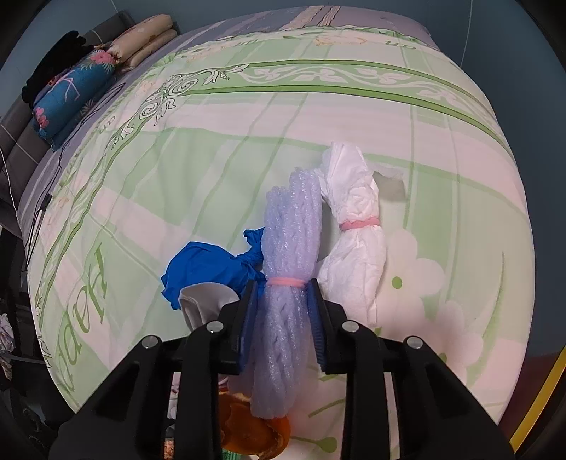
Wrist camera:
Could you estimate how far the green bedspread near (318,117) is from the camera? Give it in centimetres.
21.2 cm

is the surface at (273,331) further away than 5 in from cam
No

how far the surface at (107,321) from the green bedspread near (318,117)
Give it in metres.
0.324 m

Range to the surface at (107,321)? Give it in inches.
6.4 in

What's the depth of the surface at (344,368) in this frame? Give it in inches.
2.4 in

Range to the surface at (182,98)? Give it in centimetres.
31.2 cm

